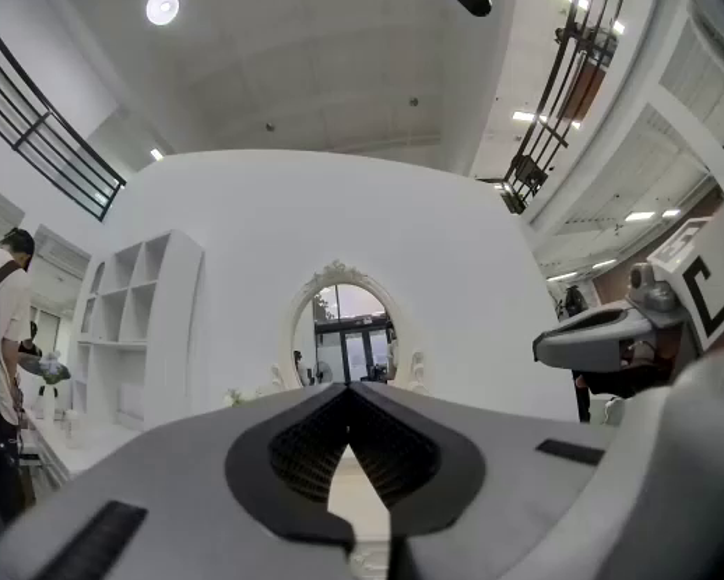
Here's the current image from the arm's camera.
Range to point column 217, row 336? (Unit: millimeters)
940
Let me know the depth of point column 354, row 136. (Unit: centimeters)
430.5
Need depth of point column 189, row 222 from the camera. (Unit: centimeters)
126.8
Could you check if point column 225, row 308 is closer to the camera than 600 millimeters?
no
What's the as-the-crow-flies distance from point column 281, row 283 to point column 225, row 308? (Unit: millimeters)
349
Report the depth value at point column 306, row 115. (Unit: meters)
3.619
